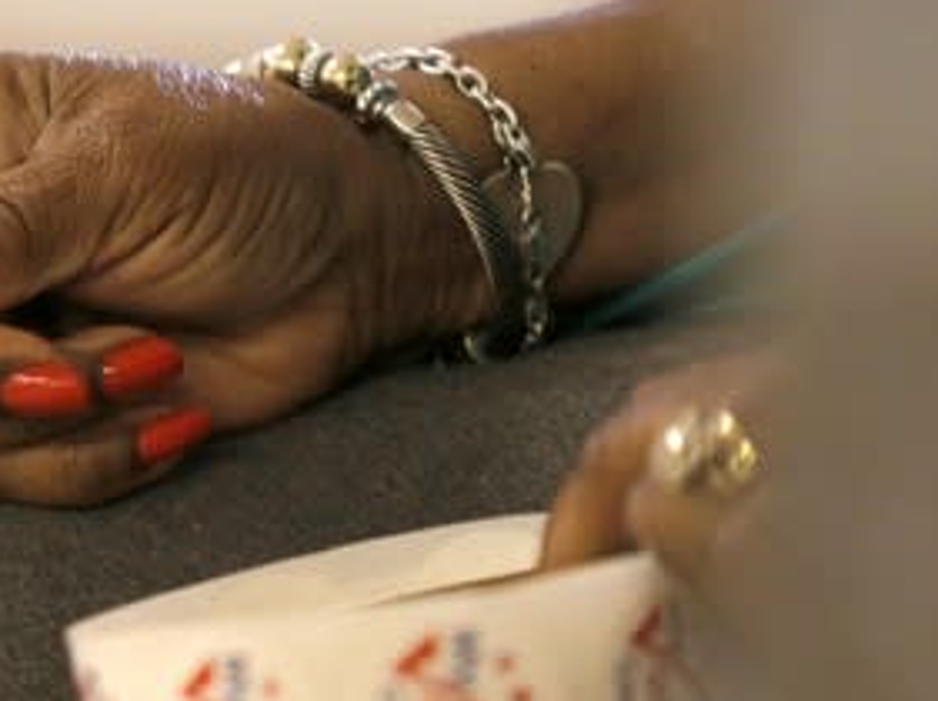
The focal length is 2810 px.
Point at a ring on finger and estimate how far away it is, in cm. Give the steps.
Pixel: (706, 455)
Endpoints: (649, 452), (759, 455)
Size in the image = √((759 − 649)² + (455 − 452)²) = 110 px
Actual size ≈ 2.0 cm
Depth = focal length × actual size / size in the image = 2810 × 2.0 / 110 = 51.1 cm
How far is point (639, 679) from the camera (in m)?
0.507
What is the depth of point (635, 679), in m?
0.508
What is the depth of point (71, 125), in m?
0.773
